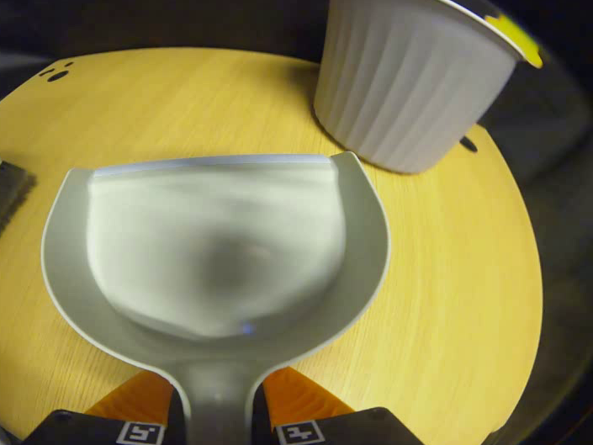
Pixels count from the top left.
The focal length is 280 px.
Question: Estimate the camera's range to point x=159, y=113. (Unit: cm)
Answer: Looks like 32.0 cm.

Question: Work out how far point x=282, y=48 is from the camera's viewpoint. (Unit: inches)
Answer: 16.3 in, roughly.

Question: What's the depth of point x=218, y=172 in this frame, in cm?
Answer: Roughly 16.5 cm from the viewpoint.

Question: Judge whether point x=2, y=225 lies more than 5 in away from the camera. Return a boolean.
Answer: True

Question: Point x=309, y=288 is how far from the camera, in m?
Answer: Approximately 0.158 m.

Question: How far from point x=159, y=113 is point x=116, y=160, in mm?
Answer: Around 114 mm, point to point.

